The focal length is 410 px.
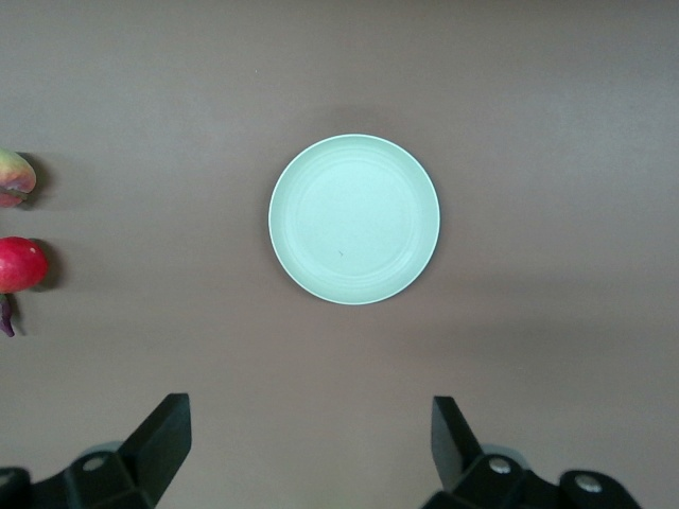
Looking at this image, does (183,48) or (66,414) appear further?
(66,414)

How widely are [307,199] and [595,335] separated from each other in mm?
453

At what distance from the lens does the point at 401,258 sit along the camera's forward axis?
1.852 feet

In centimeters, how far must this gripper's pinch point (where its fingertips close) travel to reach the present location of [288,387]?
47.2

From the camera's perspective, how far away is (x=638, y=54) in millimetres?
522

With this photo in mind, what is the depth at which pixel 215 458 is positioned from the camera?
0.633 m

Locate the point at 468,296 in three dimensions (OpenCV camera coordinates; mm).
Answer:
(178, 57, 579)

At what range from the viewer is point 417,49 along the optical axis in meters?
0.528

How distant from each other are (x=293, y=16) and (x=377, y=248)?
1.056ft

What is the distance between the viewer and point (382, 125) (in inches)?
21.49

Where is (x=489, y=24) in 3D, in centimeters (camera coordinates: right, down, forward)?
(18.9, -29.7, 52.1)

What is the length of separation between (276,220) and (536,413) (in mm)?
472

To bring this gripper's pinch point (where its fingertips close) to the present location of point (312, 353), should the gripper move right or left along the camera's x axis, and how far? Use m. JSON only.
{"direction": "left", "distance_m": 0.033}

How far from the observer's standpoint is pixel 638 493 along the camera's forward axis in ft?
2.041

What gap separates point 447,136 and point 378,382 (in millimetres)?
361

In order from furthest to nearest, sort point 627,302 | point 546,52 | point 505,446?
point 505,446, point 627,302, point 546,52

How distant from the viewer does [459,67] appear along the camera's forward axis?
0.531m

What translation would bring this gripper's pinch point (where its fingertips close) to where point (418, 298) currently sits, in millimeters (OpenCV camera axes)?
(119, 0, 419)

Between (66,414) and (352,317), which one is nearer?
(352,317)

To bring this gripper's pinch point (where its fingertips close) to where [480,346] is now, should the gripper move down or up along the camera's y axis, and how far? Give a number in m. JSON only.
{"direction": "down", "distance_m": 0.070}

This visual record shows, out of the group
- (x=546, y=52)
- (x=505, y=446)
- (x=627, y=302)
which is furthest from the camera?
(x=505, y=446)

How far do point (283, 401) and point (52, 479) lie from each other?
531 mm

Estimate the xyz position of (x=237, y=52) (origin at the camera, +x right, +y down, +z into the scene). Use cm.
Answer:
(-13.8, -26.7, 53.5)

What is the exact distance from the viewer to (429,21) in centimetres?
52.3

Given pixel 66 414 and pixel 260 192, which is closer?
pixel 260 192

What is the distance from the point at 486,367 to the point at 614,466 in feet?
0.845

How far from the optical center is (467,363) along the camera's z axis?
0.595m
